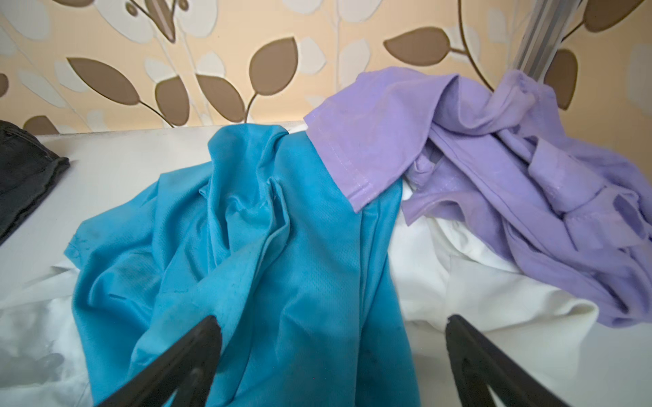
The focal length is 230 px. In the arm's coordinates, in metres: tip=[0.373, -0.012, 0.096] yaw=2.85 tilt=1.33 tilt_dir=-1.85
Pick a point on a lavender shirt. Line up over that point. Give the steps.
Lavender shirt: at (553, 199)
Going straight down, the gripper lands at: (333, 362)
Error right in the picture ≈ 0.151 m
Error up in the picture ≈ 0.075 m
Picture right, in the arm's axes = (cos(yaw), sin(yaw)) = (cos(2.85), sin(2.85)) = (-0.958, 0.287)
Picture up, in the arm's axes = (-sin(yaw), cos(yaw)) = (-0.287, -0.958)
Move = error right × picture right + error up × picture up = 0.151 × (-0.958, 0.287) + 0.075 × (-0.287, -0.958) = (-0.166, -0.029) m
Goal = tip + move = (0.373, -0.012) + (-0.166, -0.029) = (0.207, -0.041) m
Length of the move = √((-0.166)² + (-0.029)²) = 0.169 m
Already lined up (within 0.02 m)? 0.169 ≥ 0.02, so no
